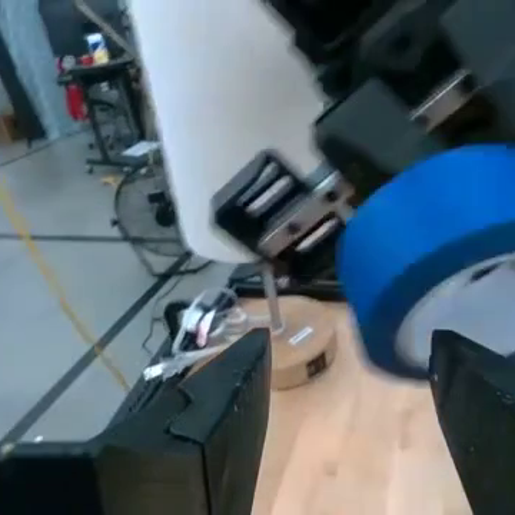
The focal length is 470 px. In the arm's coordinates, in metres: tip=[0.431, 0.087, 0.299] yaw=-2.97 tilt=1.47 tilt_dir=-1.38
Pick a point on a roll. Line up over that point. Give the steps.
Roll: pixel (472, 258)
Going straight down, the gripper lands at: (347, 343)
Offset right in the image ≈ 0.026 m
Offset up in the image ≈ -0.008 m (measured in the arm's xy plane; from this camera angle, the point appears above the landing spot)
Image right, in the arm's axes = (cos(yaw), sin(yaw)) = (cos(-2.97), sin(-2.97)) = (-0.985, -0.171)
Image up, in the arm's axes = (-sin(yaw), cos(yaw)) = (0.171, -0.985)
Move = offset right · image right + offset up · image up = 0.026 · (-0.985, -0.171) + (-0.008) · (0.171, -0.985) = (-0.027, 0.003) m
Goal = tip + move = (0.431, 0.087) + (-0.027, 0.003) = (0.404, 0.090) m
Length of the move = √((-0.027)² + 0.003²) = 0.027 m
Lined up before moving (within 0.02 m)? 0.027 ≥ 0.02, so no
